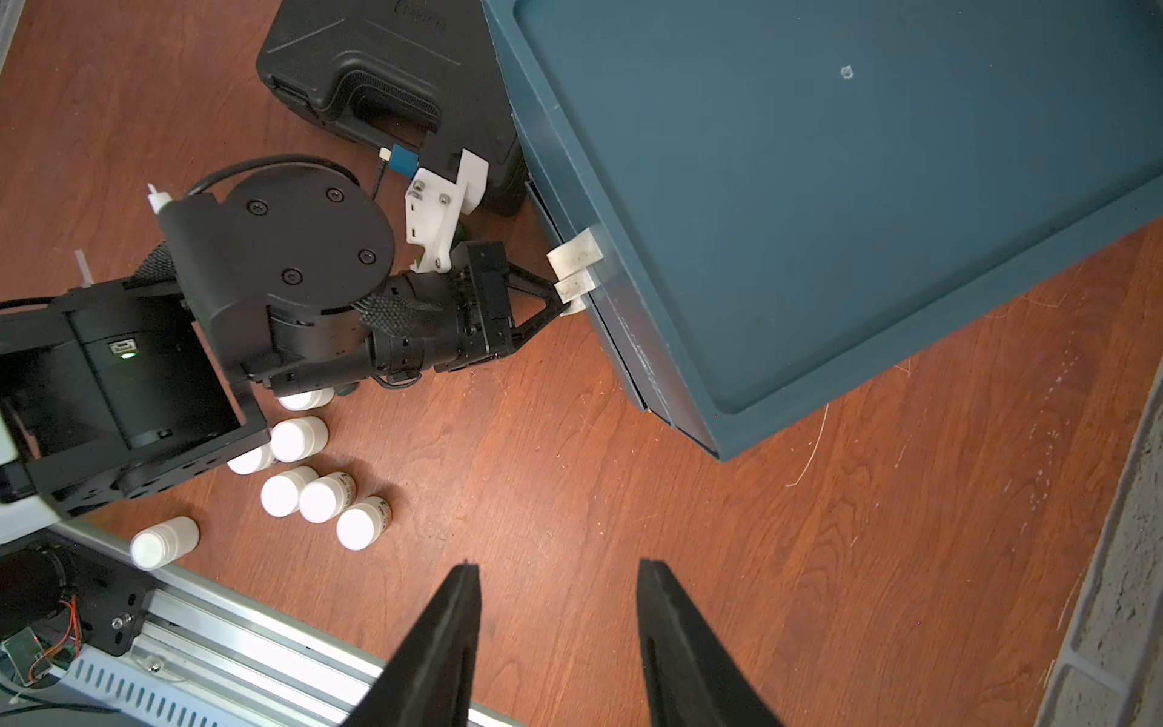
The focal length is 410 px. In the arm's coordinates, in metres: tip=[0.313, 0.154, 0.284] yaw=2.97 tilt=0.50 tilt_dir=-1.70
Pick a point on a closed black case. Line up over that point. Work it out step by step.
Closed black case: pixel (378, 69)
Spot straight below the gripper: (575, 431)
Offset right in the image ≈ -0.153 m
Offset up in the image ≈ 0.266 m
Image right, in the arm's axes = (cos(yaw), sin(yaw)) = (cos(2.97), sin(2.97)) = (-0.985, 0.171)
Image up, in the arm's axes = (-sin(yaw), cos(yaw)) = (-0.171, -0.985)
Move = offset right * image right + offset up * image up = -0.153 * (-0.985, 0.171) + 0.266 * (-0.171, -0.985) = (0.105, -0.288) m
Target = tip + move = (0.313, 0.154) + (0.105, -0.288) = (0.418, -0.134) m
Distance to move = sqrt(0.105^2 + (-0.288)^2) = 0.307 m
Lined up already (within 0.02 m)? 0.307 >= 0.02, so no
